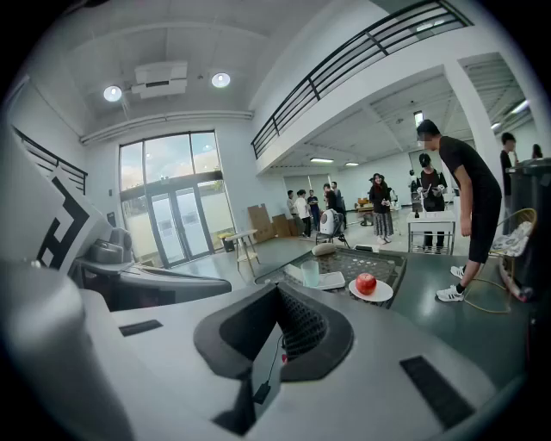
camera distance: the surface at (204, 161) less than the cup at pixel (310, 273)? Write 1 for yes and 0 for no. 0
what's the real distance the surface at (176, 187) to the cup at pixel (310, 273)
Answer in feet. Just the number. 15.1
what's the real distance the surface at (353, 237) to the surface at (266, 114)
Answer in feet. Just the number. 15.1
